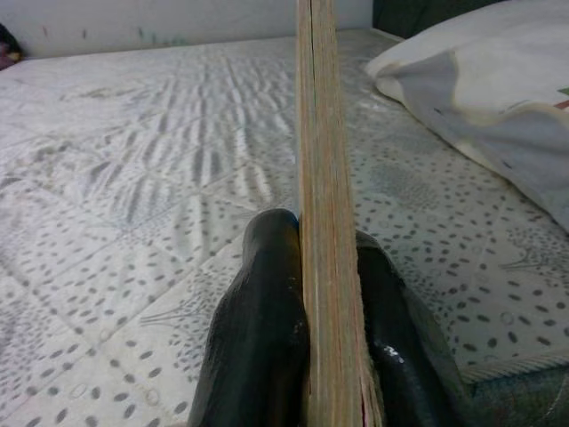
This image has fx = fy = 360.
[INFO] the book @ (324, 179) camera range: 0.072 m.
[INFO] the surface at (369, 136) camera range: 0.556 m.
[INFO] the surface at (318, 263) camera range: 0.065 m.
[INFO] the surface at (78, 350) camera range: 0.262 m.
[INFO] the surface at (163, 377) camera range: 0.240 m.
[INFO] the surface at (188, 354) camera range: 0.253 m.
